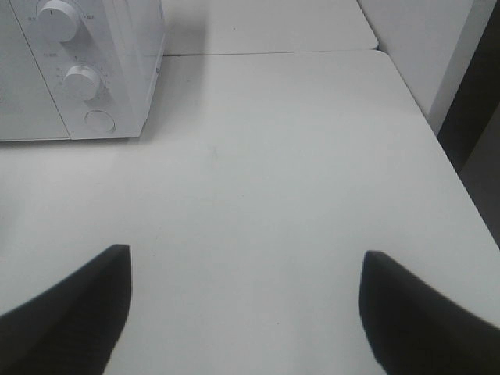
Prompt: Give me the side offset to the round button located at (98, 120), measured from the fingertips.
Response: Estimate: 19 cm left.

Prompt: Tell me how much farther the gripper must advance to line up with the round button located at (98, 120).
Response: I'd say 39 cm.

